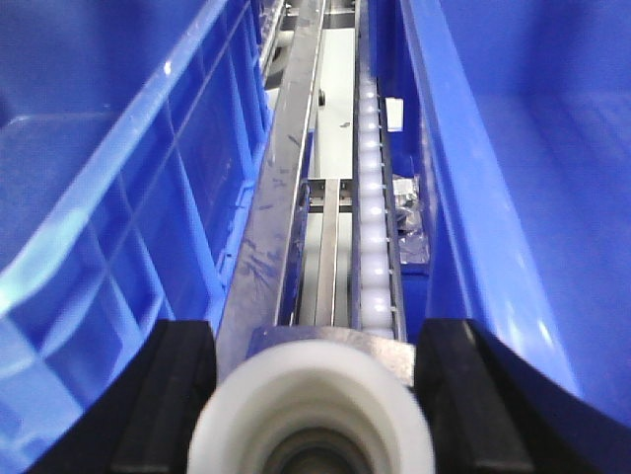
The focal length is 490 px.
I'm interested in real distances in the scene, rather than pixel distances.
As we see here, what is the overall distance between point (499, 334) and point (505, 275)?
21mm

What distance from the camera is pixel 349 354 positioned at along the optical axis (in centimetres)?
9.3

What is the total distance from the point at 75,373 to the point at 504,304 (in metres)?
0.157

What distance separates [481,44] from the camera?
1.583ft

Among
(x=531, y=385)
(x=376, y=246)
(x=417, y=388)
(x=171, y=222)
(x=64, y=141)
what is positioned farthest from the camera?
(x=64, y=141)

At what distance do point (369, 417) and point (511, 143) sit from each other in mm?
408

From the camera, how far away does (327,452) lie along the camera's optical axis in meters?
0.093

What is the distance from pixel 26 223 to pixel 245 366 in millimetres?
420

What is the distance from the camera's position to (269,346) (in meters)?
0.221

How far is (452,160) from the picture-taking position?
0.179m

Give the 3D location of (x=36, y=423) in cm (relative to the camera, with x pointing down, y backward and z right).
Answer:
(7.8, -19.2, -10.7)

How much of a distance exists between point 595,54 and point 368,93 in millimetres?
255

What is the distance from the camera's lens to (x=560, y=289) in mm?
325

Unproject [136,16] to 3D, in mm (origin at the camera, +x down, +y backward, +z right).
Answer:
(-208, -497, -178)

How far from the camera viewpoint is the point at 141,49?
519 millimetres

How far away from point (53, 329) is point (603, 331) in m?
0.304

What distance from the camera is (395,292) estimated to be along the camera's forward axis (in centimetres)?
37.8

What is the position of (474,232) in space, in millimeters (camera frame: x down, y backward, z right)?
(3, -152, 50)

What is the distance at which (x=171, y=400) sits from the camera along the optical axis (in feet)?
0.266

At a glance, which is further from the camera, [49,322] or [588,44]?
[588,44]

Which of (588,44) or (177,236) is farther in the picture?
(588,44)

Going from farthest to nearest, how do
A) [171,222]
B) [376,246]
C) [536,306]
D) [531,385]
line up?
[376,246]
[171,222]
[536,306]
[531,385]

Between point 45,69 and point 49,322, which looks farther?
point 45,69
